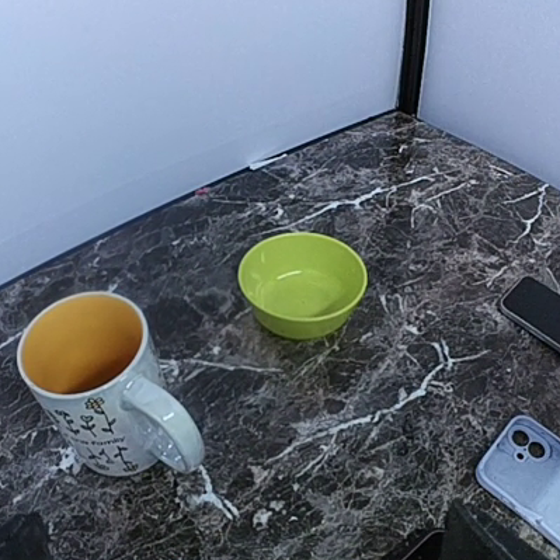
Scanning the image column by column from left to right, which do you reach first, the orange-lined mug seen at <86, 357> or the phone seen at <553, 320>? the orange-lined mug
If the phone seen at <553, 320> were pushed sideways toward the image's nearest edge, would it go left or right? right
